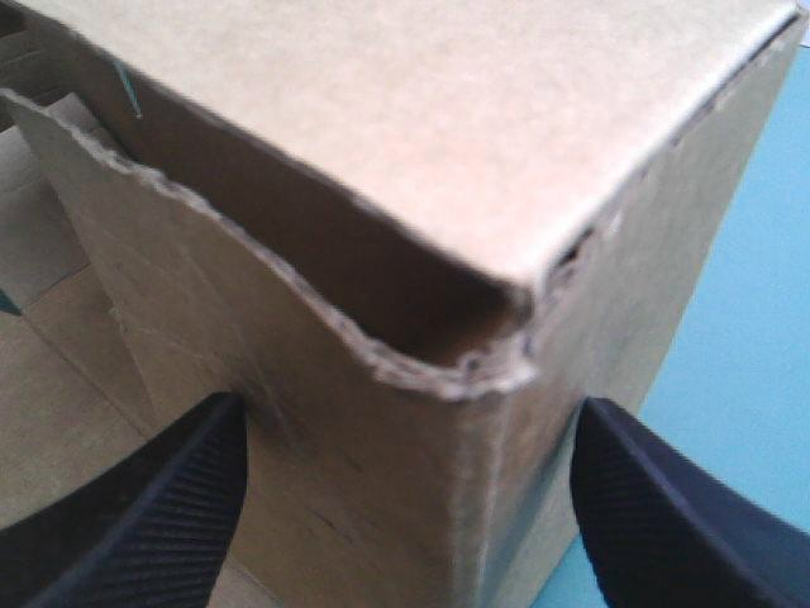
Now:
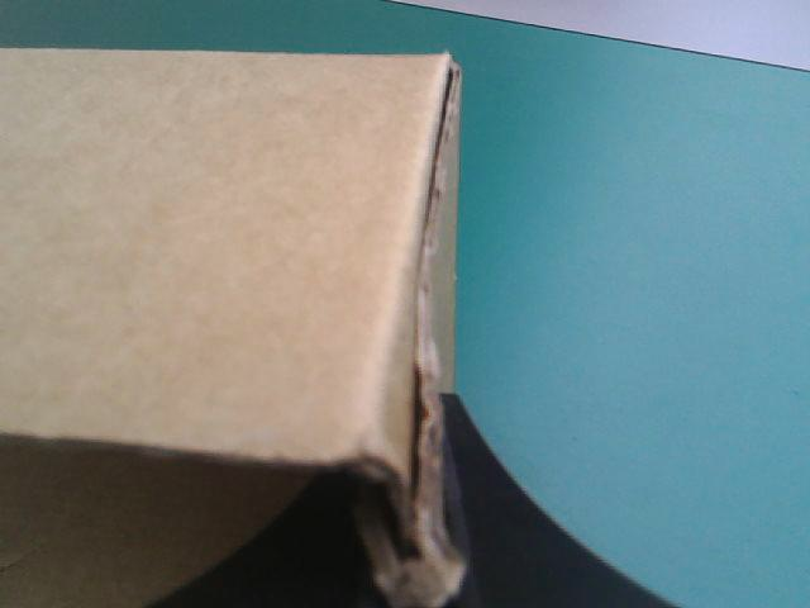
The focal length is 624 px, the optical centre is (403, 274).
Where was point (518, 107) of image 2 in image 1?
hidden
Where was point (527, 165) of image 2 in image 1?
hidden
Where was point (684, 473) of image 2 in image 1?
out of view
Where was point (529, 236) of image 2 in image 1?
hidden
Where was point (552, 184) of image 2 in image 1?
hidden
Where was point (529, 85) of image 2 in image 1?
hidden
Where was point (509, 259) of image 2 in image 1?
hidden
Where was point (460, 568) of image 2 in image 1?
on the gripper
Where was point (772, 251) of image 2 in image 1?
out of view
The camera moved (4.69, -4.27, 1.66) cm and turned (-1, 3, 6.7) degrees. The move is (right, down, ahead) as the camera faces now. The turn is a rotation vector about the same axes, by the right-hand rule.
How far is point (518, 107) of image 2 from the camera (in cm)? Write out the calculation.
Same point in image 1: hidden, so can't triangulate
Estimated depth ≈ 38.5 cm
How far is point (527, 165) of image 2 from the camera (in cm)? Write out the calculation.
Same point in image 1: hidden, so can't triangulate
Estimated depth ≈ 35.4 cm
